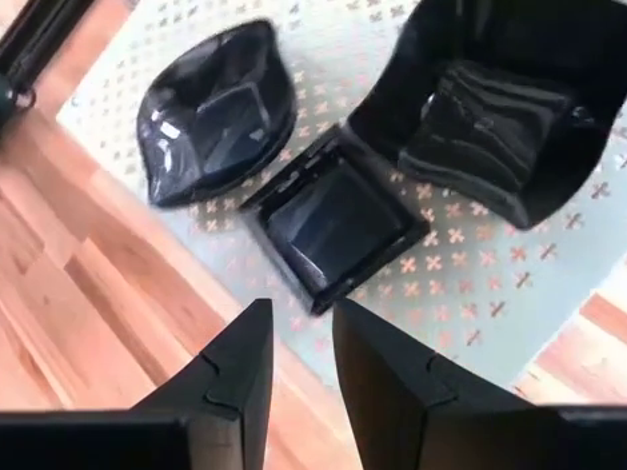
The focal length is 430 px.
Which lateral direction should the end effector move to get clear of the leaf-shaped plate at (216,112)? Format: JSON -> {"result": "right"}
The larger rounded plate at (519,94) stays where it is. Does the small square plate at (338,220) need to be moved left or right to reach it? Format: JSON -> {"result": "right"}
If the larger rounded plate at (519,94) is your reference, is the small square plate at (338,220) up or down in this image? Format: JSON -> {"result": "down"}
Quick check: if the gripper pushes 9 inches straight ahead, do the fingertips stop short of the small square plate at (338,220)? Format: JSON -> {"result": false}
In the image, which vertical direction moves the gripper away from the leaf-shaped plate at (216,112)? Format: JSON -> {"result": "down"}
